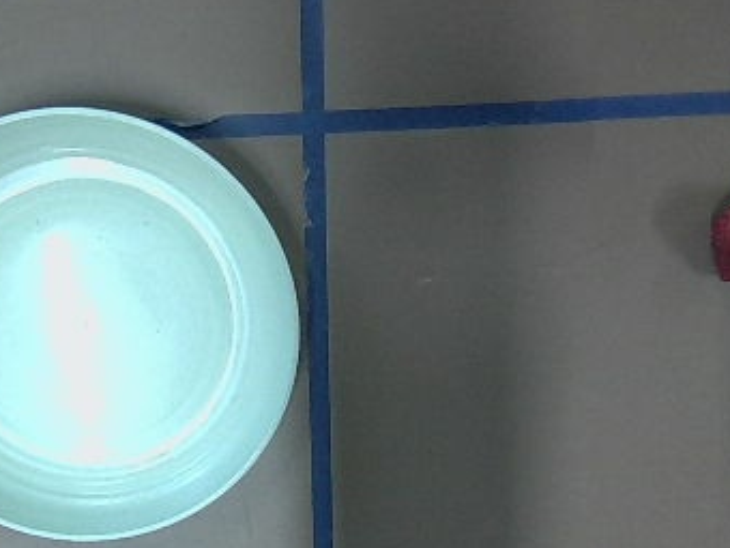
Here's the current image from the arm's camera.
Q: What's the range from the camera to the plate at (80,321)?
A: ~453 mm
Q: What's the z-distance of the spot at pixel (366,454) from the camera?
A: ~486 mm
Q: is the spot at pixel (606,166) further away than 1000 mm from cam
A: no
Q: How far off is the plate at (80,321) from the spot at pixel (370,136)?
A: ~156 mm
